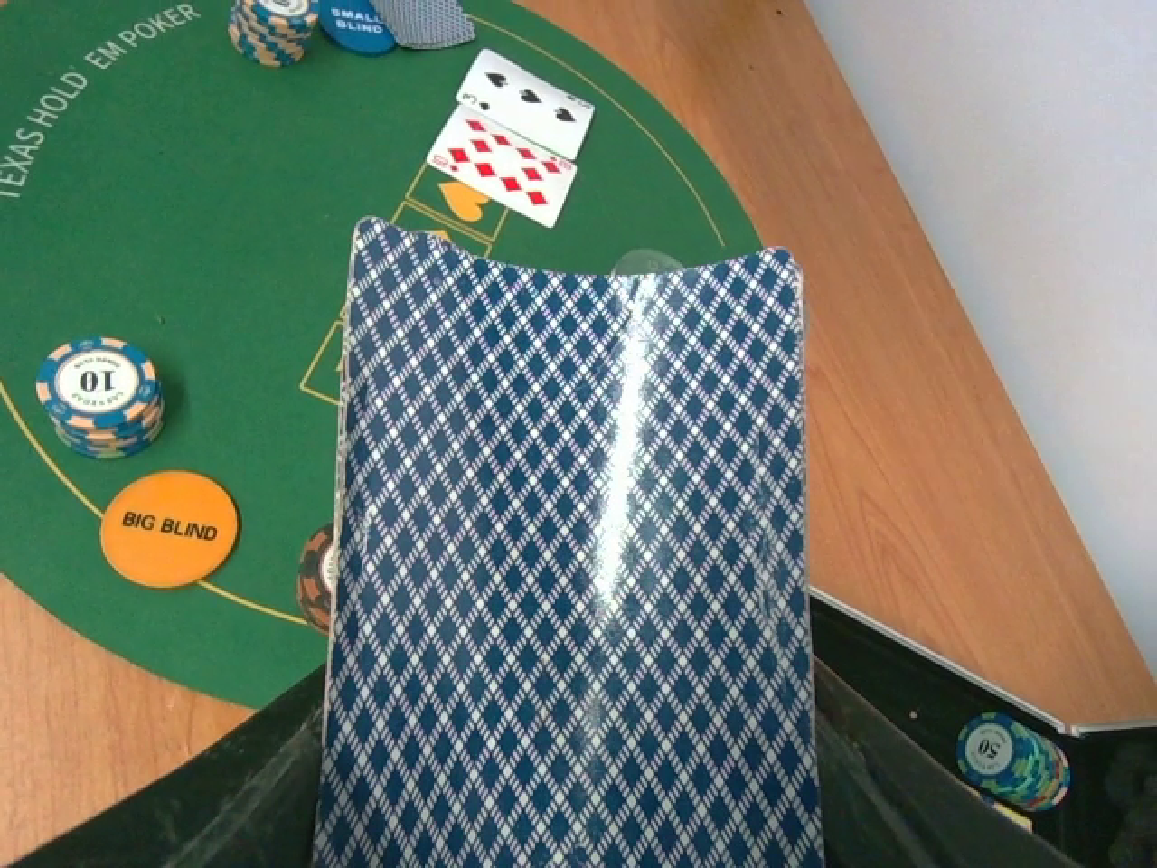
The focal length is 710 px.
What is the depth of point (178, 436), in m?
0.303
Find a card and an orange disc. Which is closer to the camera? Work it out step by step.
Card: at (499, 89), depth ≈ 46.5 cm
Orange disc: at (170, 525), depth ≈ 28.5 cm
Compare the depths: 28.5 < 46.5
Closer: orange disc
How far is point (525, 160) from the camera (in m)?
0.448
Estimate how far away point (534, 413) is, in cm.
8.2
